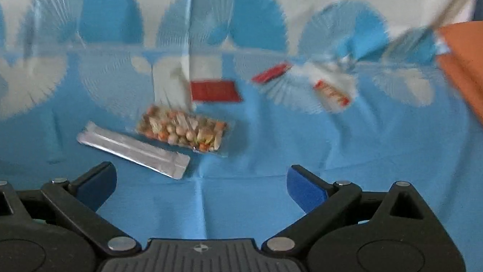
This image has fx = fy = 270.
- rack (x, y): no rack in view
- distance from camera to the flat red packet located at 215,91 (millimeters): 460
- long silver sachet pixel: 133,150
